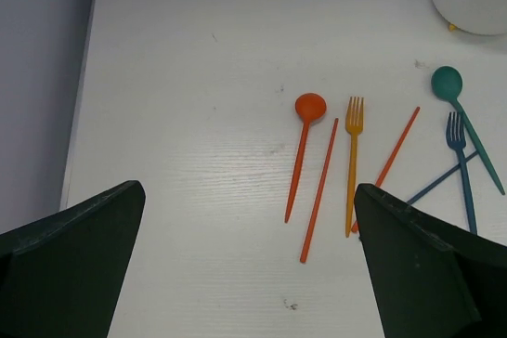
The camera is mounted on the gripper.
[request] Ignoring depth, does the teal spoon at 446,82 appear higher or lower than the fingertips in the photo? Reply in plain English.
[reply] The teal spoon at 446,82 is higher in the photo.
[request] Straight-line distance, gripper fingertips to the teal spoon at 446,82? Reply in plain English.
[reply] Around 414 mm to the teal spoon at 446,82.
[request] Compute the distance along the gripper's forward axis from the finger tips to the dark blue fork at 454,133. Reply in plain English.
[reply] 226 mm in the pointing direction.
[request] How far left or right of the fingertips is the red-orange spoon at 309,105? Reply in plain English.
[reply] 66 mm to the right, roughly.
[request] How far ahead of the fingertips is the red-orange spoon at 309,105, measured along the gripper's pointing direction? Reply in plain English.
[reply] 263 mm.
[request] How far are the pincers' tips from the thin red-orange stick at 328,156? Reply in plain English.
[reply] 324 mm, roughly.
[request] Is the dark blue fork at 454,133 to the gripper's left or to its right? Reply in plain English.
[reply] Pretty sure it's right.
